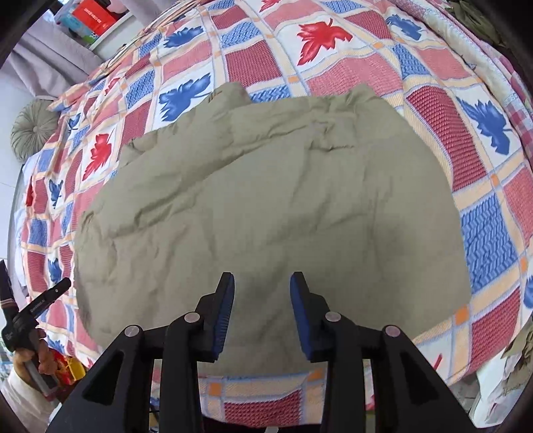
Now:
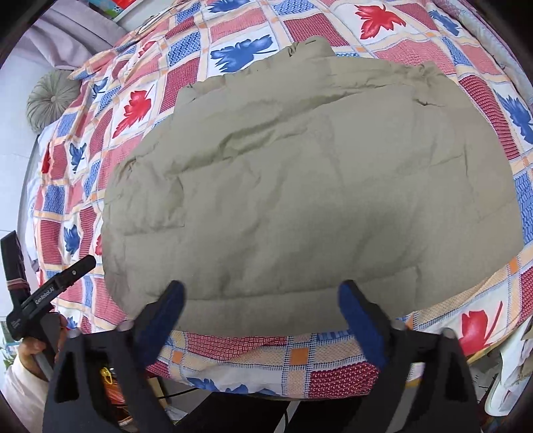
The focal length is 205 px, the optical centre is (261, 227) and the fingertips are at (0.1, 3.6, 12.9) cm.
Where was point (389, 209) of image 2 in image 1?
[256, 283]
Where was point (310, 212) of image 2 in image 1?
[189, 284]
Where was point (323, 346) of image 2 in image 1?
[232, 384]
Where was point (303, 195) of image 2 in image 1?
[185, 268]
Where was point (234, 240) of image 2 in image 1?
[144, 300]
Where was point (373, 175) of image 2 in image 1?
[242, 250]
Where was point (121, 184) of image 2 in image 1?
[83, 235]
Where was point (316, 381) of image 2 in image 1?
[229, 410]
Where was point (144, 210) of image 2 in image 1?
[95, 265]
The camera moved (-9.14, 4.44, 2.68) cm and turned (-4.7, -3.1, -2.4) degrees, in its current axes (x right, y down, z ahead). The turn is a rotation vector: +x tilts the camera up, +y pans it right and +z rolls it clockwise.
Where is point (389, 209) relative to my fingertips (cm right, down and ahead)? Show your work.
In image 1: (256, 283)
Lens distortion: too large to triangulate
Depth ≈ 13.0 cm
Right of the camera ≈ 9.6 cm
Down from the camera ≈ -1.4 cm
Offset = (right, down, depth) - fingertips = (9.6, -1.4, 13.0) - (0.1, 3.6, 12.9) = (9.5, -5.0, 0.1) cm
Between the fingers? no
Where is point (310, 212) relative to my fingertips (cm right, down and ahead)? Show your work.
In image 1: (189, 284)
Lens distortion: small
With the camera's turn undone = (189, 284) rotated by (4.7, 3.1, 2.4) degrees = (201, 263)
Shift in x = 201 - 310 = -109 px
Pixels from centre = 201 - 261 = -60 px
Depth = (focal length · move right - pixels from centre · move ahead) / shift = (205 · (-9.14) - (-60) · 2.68) / (-109) = (-1873.7 - (-160.8)) / (-109) = -1712.9 / (-109) = 15.7 cm
Right of the camera = (x - centre x) · depth / focal length = (310 - 261) · 15.7 / 205 = 3.8 cm
Down from the camera = (y - centre y) · depth / focal length = (212 - 227) · 15.7 / 205 = -1.1 cm
Offset = (right, down, depth) - fingertips = (3.8, -1.1, 15.7) - (0.1, 3.6, 12.9) = (3.7, -4.7, 2.8) cm
Between the fingers? no
